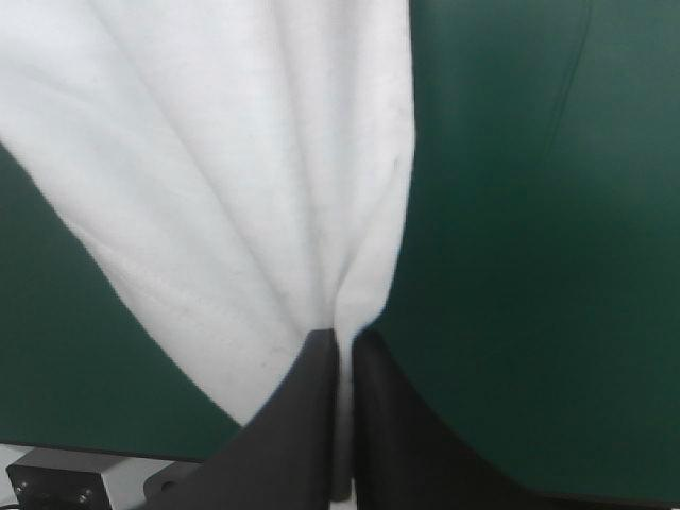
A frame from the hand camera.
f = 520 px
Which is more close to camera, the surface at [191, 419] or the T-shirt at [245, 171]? the T-shirt at [245, 171]
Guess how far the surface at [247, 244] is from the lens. approximately 156 mm
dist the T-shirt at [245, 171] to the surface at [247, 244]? approximately 22 mm
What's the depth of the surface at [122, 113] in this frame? approximately 156 mm
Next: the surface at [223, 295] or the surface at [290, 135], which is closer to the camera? the surface at [290, 135]
